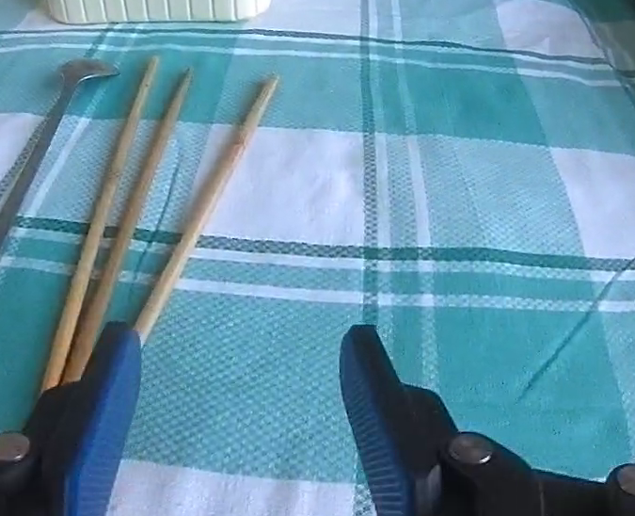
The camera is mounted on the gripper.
the spot at <193, 318> camera range	0.207m
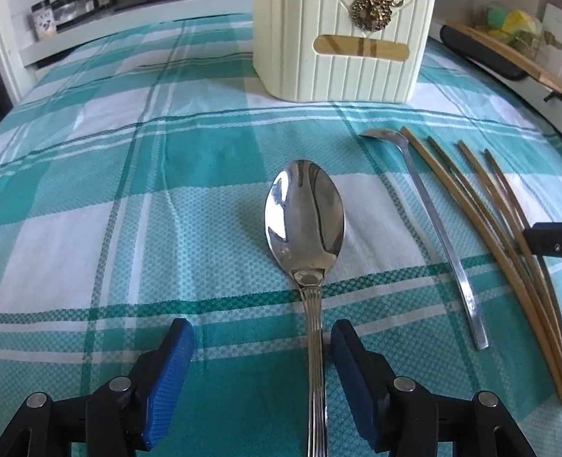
the spot at <11, 231> camera range	0.148m
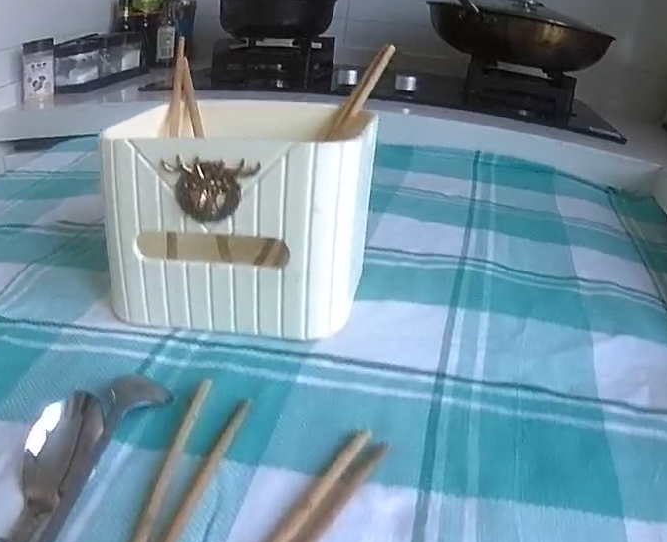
the spot at <523, 454> camera range	0.286m
